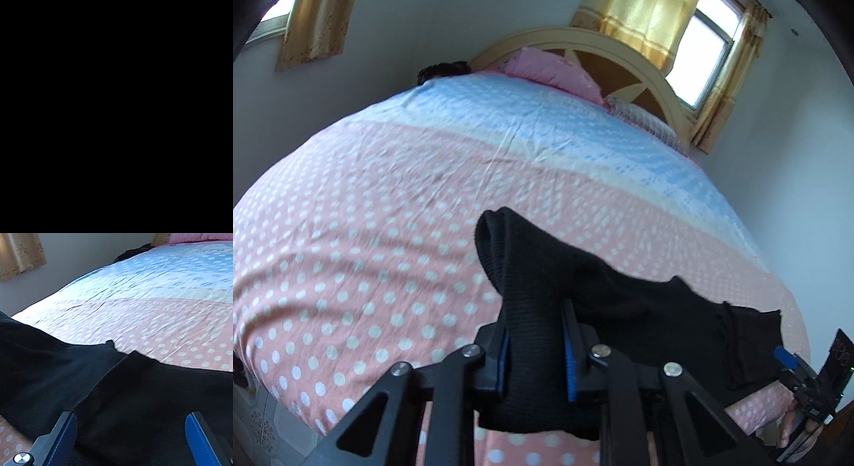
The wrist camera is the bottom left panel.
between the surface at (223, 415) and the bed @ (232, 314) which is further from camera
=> The bed @ (232, 314) is further.
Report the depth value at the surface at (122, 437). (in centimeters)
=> About 17.5 cm.
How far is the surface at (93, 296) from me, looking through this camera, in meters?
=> Approximately 0.624 m.
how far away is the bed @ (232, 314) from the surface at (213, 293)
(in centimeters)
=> Around 11.4 cm.
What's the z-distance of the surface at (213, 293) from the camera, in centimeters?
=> It's about 42.4 cm away.
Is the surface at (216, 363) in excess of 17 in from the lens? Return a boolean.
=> false
